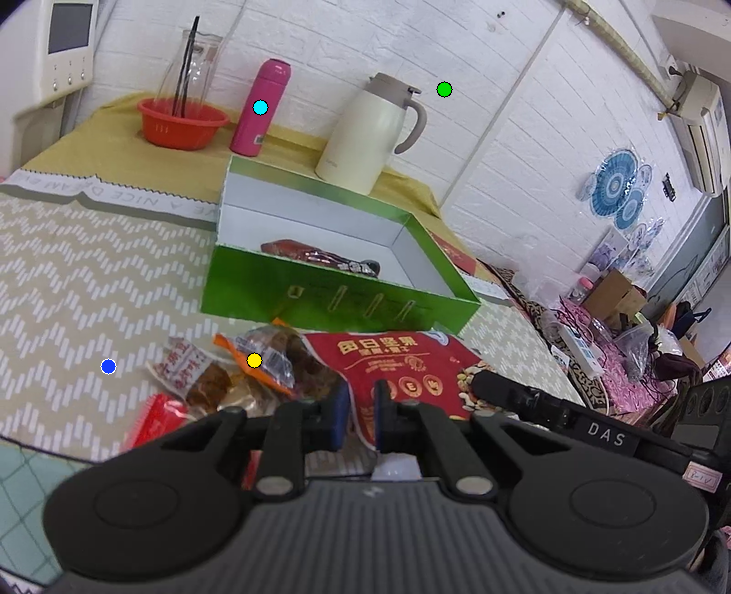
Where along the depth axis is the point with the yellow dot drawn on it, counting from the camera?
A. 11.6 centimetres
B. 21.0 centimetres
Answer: B.
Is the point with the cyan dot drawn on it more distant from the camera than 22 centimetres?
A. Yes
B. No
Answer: A.
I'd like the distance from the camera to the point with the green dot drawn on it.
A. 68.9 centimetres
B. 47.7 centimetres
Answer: A.
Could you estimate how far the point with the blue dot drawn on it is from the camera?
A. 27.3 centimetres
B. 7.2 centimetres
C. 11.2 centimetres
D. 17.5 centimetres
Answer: D.
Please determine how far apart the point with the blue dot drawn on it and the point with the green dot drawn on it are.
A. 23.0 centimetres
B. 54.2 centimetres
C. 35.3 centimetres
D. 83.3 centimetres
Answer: D.
